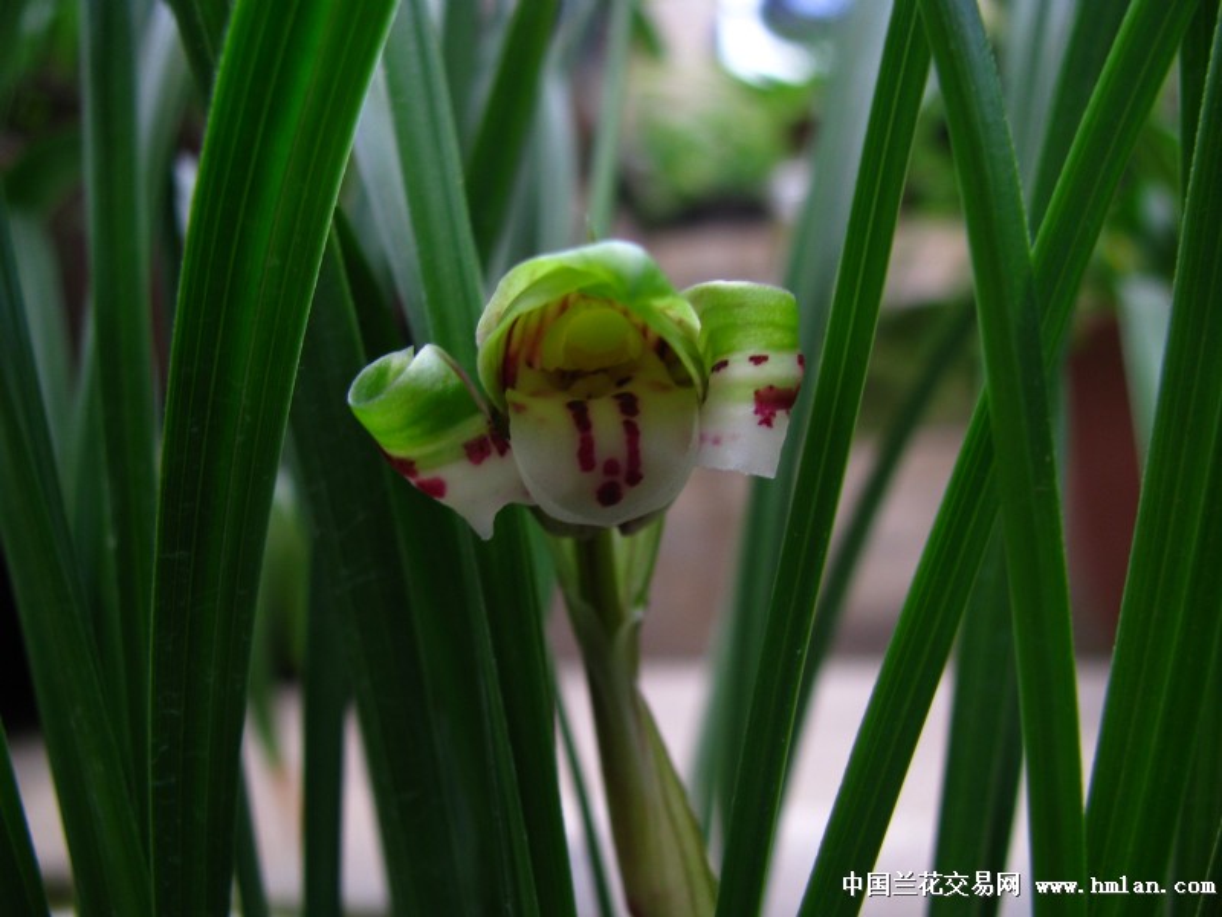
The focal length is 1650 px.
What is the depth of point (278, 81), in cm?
13.3
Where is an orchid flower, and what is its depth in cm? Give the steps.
Location: (590, 392)
Endpoints: (370, 431), (801, 355)
Size in the image = sqrt((801 - 370)^2 + (431 - 355)^2) = 438 px
Actual size ≈ 3.9 cm
Depth = focal length * actual size / size in the image = 1650 * 3.9 / 438 = 14.7 cm
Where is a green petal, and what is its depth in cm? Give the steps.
Location: (591, 281)
Endpoints: (484, 309), (680, 297)
Size in the image = sqrt((680 - 484)^2 + (309 - 297)^2) = 196 px
Actual size ≈ 1.7 cm
Depth = focal length * actual size / size in the image = 1650 * 1.7 / 196 = 14.3 cm
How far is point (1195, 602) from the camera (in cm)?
14.6
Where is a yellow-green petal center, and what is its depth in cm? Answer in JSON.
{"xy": [591, 340], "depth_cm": 15.1}
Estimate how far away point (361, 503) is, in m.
0.166
